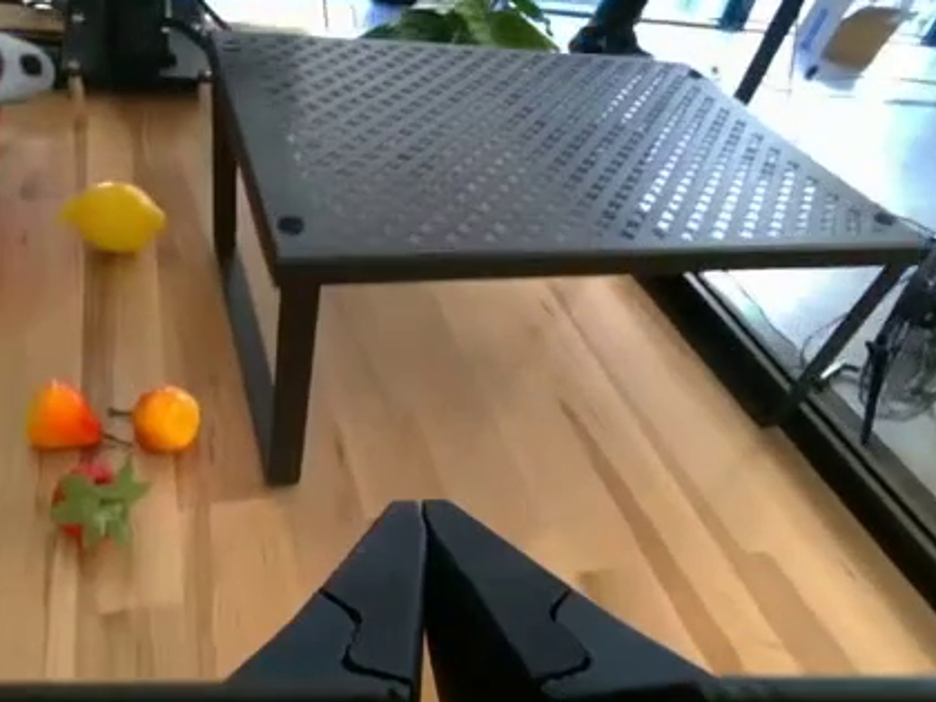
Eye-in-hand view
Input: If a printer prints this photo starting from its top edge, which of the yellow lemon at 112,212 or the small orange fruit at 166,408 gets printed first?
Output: the yellow lemon
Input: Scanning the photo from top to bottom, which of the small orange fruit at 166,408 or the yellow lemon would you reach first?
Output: the yellow lemon
